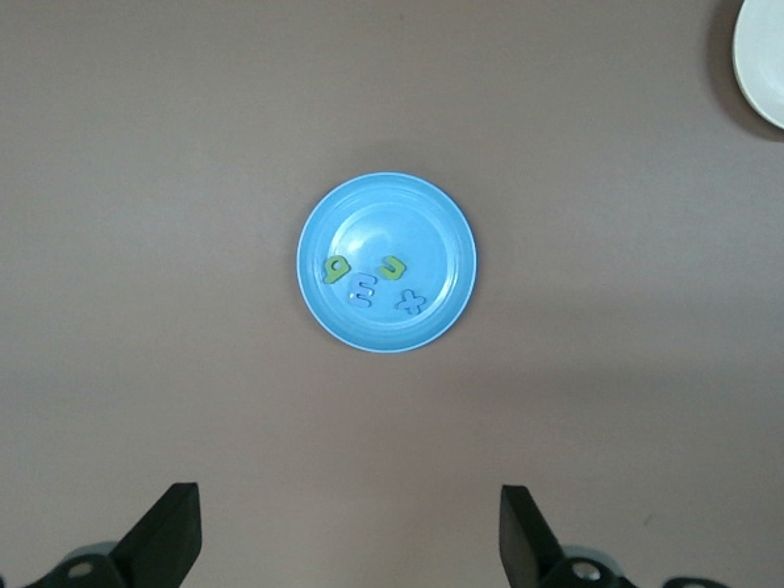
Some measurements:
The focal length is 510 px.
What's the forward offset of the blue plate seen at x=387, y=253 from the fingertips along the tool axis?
Approximately 16.9 inches.

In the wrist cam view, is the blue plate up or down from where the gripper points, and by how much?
Up 4.0 inches.

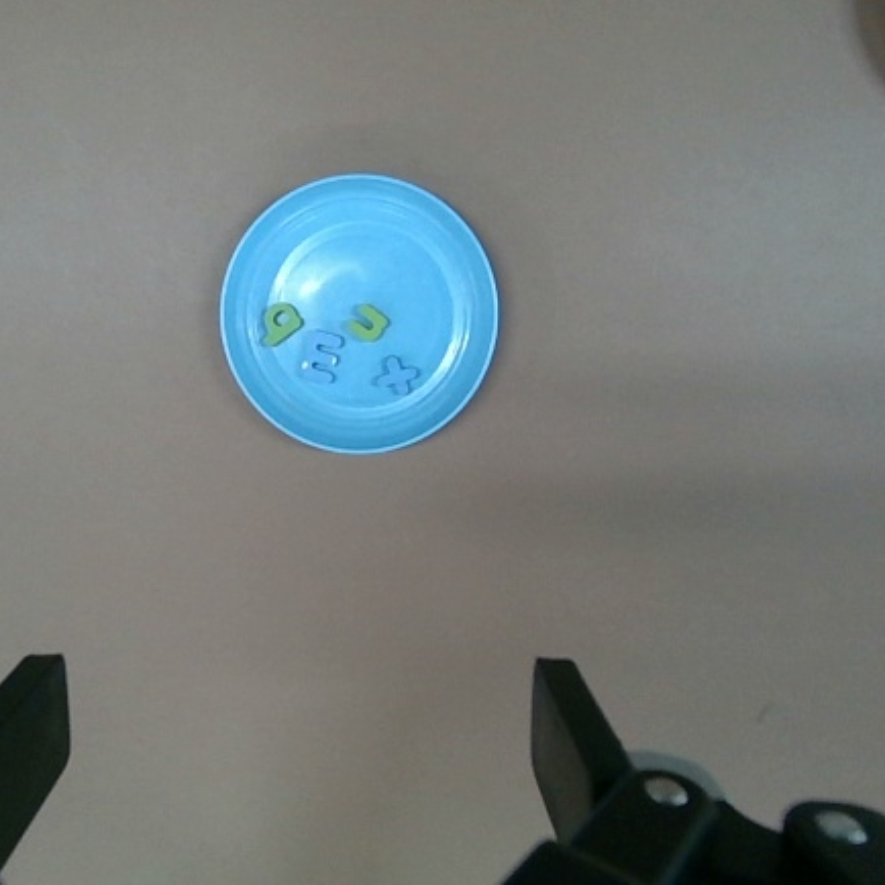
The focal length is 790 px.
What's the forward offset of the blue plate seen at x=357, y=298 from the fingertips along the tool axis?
Approximately 16.9 inches.

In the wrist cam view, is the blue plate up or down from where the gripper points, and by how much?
Up 4.0 inches.

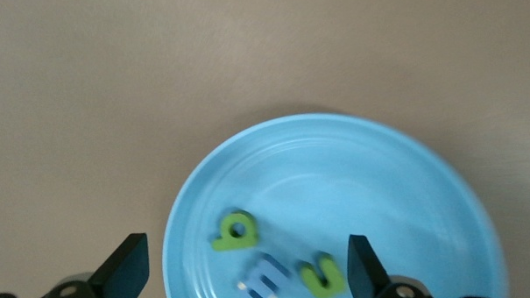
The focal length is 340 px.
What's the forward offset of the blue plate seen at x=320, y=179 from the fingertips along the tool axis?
Approximately 2.2 inches.

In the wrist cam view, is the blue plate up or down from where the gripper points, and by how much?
Up 0.9 inches.

